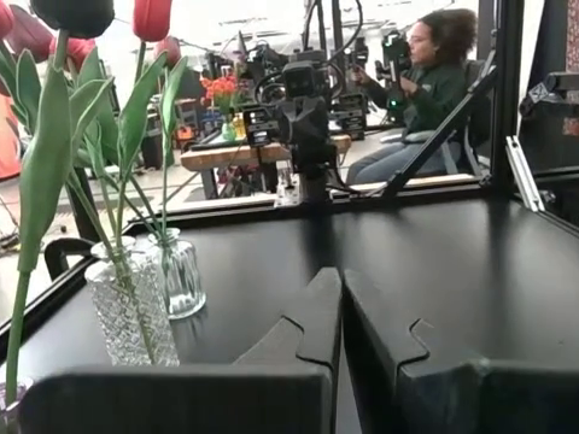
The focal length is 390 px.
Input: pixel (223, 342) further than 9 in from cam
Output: Yes
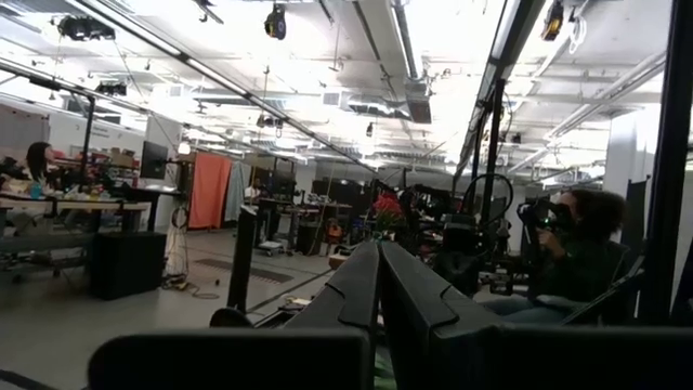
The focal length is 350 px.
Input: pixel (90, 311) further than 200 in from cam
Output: No
